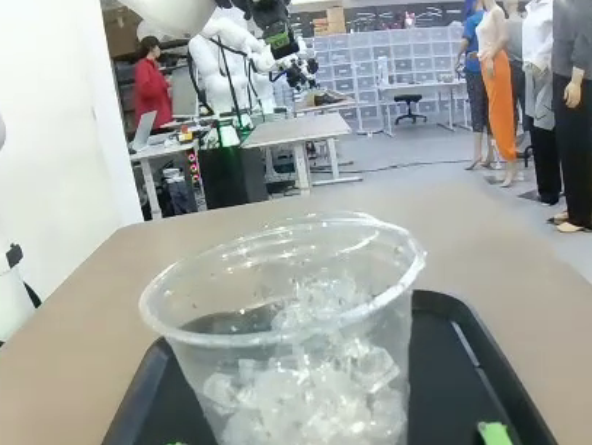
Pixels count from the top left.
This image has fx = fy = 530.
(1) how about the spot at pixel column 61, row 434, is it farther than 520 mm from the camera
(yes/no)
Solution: no
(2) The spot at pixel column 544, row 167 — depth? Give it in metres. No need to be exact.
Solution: roughly 3.38 m
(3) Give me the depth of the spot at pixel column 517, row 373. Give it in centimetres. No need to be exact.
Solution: roughly 29 cm
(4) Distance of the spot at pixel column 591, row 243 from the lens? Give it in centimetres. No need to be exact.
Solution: roughly 275 cm
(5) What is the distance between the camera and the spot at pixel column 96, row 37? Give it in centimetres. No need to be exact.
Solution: roughly 172 cm
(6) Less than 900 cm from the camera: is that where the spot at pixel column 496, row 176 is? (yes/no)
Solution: yes
